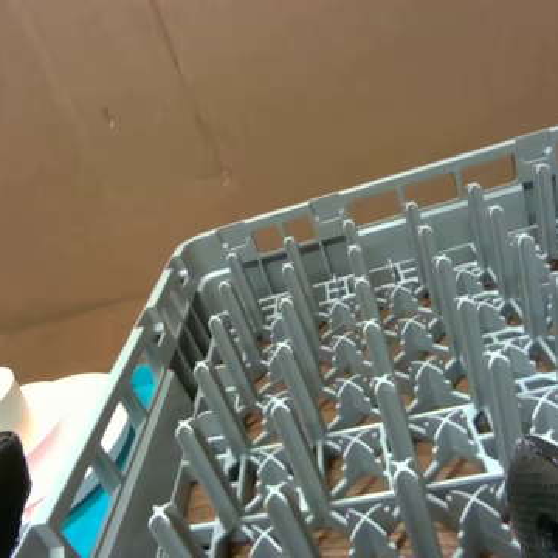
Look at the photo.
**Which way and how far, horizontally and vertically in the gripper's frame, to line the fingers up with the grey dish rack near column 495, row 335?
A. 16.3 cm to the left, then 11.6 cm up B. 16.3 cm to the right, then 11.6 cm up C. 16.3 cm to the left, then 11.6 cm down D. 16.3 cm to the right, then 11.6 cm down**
D.

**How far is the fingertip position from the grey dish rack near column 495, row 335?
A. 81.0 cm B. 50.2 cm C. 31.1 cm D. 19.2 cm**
C.

